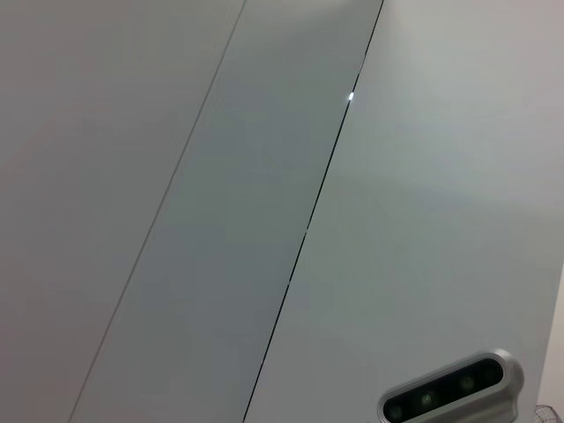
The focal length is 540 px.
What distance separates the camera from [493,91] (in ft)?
2.930

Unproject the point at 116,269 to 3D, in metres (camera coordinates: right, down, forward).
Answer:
(-0.158, 0.055, 0.536)

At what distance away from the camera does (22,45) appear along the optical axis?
406 millimetres

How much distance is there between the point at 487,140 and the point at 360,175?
20.7 centimetres

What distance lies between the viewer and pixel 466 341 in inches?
30.68

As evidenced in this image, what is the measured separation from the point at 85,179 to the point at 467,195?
0.595 metres

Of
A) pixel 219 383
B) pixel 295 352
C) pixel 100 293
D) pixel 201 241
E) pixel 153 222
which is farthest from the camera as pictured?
pixel 295 352

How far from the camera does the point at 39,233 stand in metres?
0.447

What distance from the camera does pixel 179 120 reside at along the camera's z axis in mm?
582

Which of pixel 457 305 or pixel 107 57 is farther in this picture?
pixel 457 305

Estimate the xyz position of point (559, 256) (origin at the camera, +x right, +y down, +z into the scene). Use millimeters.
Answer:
(406, 61, 779)

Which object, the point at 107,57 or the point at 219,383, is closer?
the point at 107,57

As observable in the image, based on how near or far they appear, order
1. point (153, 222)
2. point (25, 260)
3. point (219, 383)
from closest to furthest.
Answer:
point (25, 260)
point (153, 222)
point (219, 383)

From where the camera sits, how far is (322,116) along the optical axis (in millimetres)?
906

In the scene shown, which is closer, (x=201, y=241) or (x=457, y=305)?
(x=201, y=241)

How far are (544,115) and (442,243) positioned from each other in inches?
10.21

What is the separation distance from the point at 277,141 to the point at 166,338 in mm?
324

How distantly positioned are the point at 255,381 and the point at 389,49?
2.074 feet

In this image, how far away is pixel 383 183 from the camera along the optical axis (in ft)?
2.952

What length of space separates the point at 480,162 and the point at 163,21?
55.3 cm

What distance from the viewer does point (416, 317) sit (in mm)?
812

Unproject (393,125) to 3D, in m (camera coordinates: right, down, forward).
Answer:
(0.203, -0.153, 0.930)

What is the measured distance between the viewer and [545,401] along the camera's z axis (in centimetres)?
200.4
